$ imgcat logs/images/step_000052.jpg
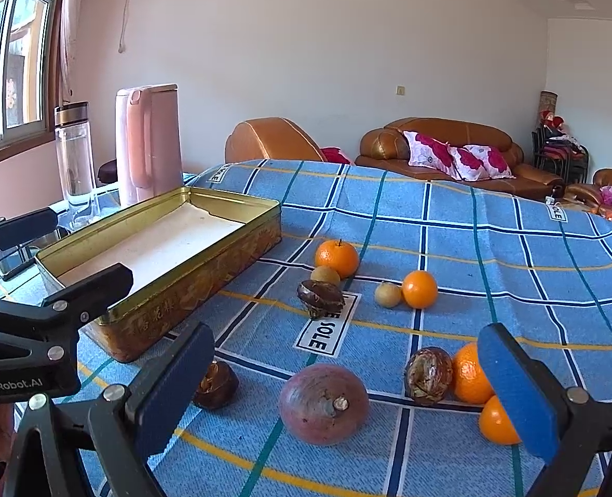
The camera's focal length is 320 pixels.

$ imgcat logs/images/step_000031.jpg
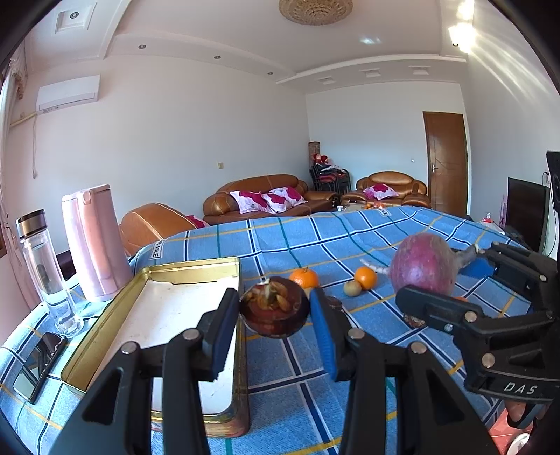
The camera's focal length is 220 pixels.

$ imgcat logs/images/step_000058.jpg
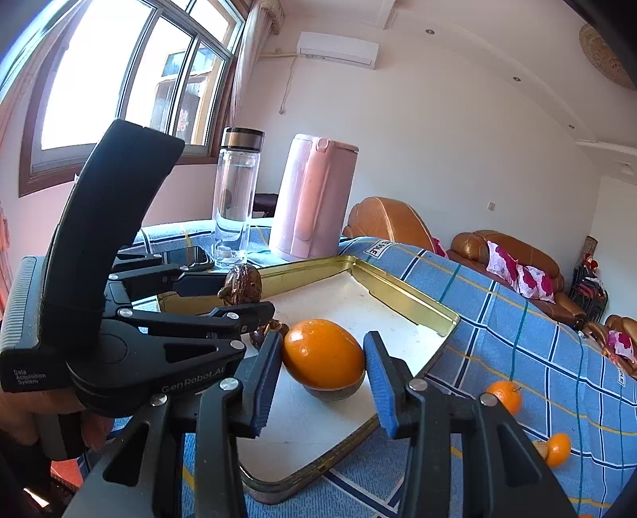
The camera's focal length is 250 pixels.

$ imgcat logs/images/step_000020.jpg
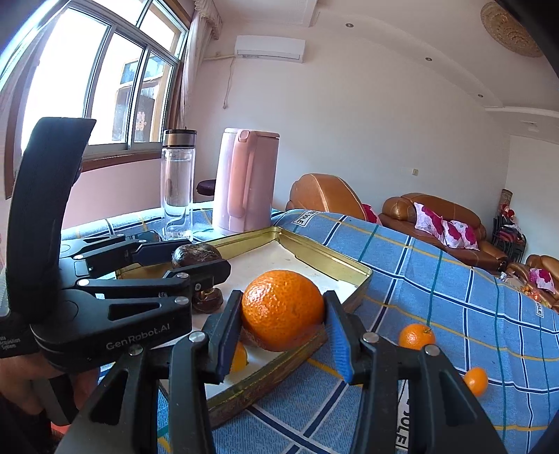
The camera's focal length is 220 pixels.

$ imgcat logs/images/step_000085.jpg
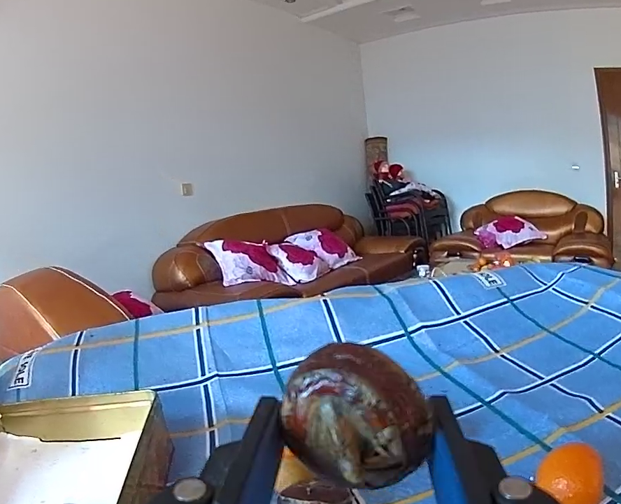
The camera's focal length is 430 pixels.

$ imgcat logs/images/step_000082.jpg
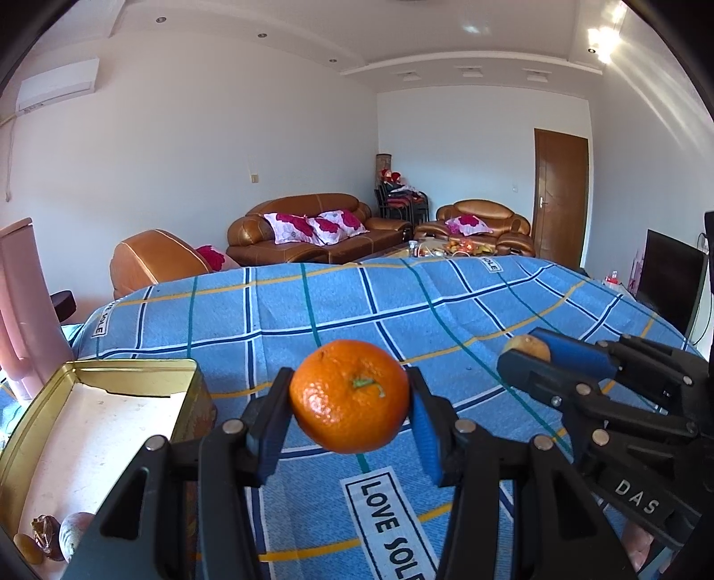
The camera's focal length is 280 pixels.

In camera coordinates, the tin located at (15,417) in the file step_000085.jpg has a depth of 0.31 meters.
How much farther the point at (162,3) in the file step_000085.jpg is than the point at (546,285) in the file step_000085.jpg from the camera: 2.17 meters.
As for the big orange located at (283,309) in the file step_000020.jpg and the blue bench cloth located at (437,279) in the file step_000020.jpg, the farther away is the blue bench cloth.
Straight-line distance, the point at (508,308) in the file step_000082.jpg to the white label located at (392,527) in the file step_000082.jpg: 0.33 meters.
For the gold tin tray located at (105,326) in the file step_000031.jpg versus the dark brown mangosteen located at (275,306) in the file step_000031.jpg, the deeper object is the gold tin tray.
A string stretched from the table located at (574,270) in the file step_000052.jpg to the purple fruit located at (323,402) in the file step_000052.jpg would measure 0.39 meters.
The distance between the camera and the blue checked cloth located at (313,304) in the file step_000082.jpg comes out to 0.33 meters.
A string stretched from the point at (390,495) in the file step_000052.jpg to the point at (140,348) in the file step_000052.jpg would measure 0.21 meters.
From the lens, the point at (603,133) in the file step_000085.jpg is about 3.29 meters away.
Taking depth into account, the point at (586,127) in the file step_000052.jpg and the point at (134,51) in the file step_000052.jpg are 4.94 meters apart.
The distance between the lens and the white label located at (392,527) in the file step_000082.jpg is 0.12 meters.
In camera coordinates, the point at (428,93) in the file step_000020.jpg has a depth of 1.90 meters.
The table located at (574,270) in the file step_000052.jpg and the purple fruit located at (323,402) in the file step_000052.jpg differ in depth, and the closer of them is the purple fruit.
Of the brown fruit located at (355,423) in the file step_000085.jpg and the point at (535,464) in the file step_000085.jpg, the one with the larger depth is the point at (535,464) in the file step_000085.jpg.
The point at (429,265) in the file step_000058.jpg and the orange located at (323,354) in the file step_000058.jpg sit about 0.37 meters from each other.
